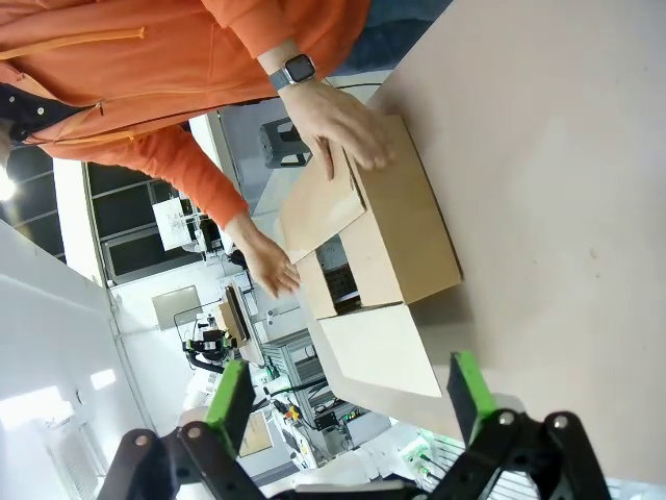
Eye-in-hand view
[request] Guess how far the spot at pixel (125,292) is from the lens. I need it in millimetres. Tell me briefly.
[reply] The camera is separated from the spot at pixel (125,292) by 5317 millimetres.
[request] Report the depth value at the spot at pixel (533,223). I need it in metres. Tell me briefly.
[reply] Relative to the camera, the spot at pixel (533,223) sits at a depth of 0.363 metres.
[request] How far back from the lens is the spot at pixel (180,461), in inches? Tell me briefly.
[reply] The estimated depth of the spot at pixel (180,461) from the camera is 3.7 inches.
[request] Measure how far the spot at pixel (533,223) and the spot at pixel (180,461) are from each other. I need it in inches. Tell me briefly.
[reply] Going straight from the spot at pixel (533,223) to the spot at pixel (180,461) covers 15.2 inches.
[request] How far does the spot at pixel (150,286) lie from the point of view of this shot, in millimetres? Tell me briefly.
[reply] The distance from the camera to the spot at pixel (150,286) is 5441 millimetres.
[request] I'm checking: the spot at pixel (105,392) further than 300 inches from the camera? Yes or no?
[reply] no
